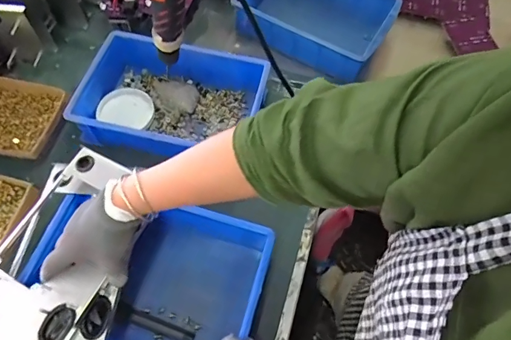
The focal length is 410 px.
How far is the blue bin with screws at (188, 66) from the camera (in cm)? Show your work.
Endpoints: (82, 77), (256, 111)
Actual size ≈ 31.4 cm
Apparent size = √((256 − 82)² + (111 − 77)²) = 177 px
Depth = focal length × actual size / apparent size = 410 × 31.4 / 177 = 72.7 cm
